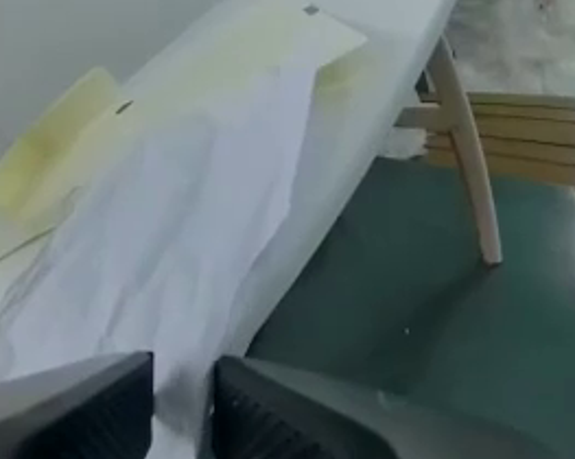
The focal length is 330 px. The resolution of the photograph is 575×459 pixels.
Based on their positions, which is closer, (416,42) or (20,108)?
(416,42)

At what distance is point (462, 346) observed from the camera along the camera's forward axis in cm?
83.7

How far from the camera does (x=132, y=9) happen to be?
0.977m

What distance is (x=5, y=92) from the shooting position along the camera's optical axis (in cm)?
74.1

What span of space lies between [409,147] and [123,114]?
125.3 centimetres

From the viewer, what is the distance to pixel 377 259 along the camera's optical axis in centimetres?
109.7

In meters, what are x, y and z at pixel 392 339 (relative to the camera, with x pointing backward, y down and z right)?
(-0.915, 0.297, 0.291)

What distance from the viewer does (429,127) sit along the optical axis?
0.618 metres

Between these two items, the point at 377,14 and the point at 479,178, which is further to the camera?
the point at 479,178

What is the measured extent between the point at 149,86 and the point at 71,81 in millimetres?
801

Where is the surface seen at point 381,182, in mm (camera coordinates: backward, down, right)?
(-1298, -175, 363)

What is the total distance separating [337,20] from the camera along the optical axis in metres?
0.242

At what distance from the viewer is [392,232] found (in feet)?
3.733

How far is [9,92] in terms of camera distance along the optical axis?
751 mm

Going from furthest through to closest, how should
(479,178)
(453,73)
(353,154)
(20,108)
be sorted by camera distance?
1. (20,108)
2. (479,178)
3. (453,73)
4. (353,154)

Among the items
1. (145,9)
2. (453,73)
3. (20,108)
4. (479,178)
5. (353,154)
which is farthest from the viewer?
(145,9)

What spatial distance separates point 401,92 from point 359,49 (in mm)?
55

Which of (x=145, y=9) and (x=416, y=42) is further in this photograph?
(x=145, y=9)

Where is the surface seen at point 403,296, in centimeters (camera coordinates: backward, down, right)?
(-98.4, 19.2, 33.7)

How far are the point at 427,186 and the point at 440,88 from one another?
0.705 metres

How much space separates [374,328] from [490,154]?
0.863 metres

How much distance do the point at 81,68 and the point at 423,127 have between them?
1.063 metres

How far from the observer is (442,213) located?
111.0cm
